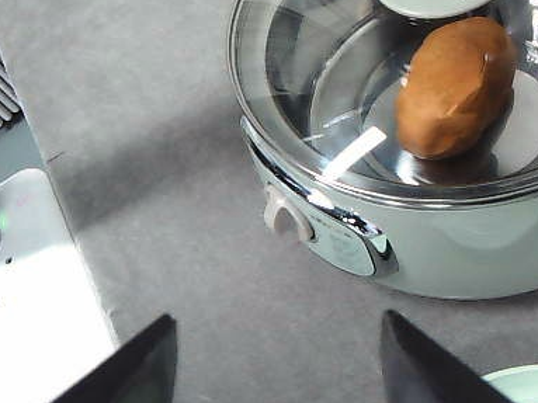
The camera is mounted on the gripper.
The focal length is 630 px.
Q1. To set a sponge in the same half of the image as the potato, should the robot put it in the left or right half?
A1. right

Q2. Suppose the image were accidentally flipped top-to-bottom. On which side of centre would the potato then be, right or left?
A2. right

